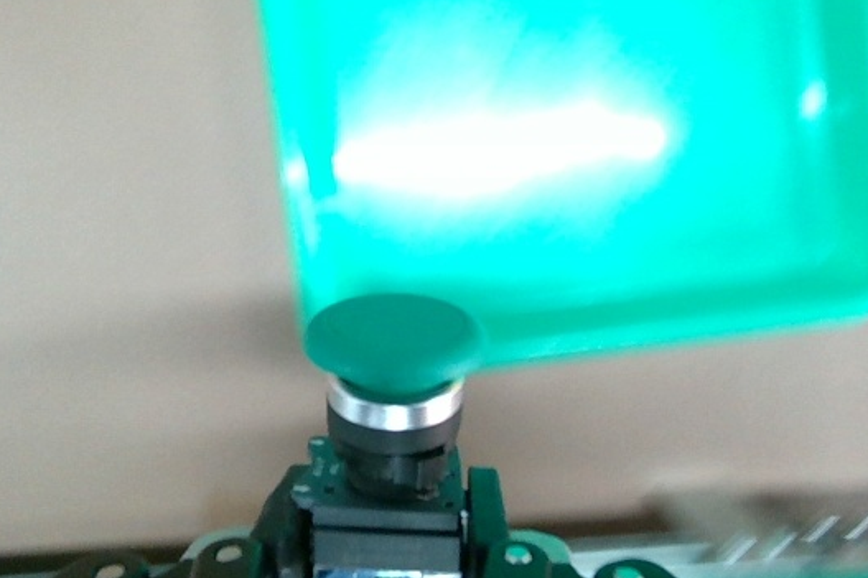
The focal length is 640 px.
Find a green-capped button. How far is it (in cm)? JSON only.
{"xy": [397, 346], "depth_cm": 13.5}
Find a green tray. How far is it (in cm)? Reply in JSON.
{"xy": [592, 111], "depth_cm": 27.9}
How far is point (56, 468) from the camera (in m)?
0.29
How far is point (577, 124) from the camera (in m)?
0.28
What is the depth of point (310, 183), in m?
0.26
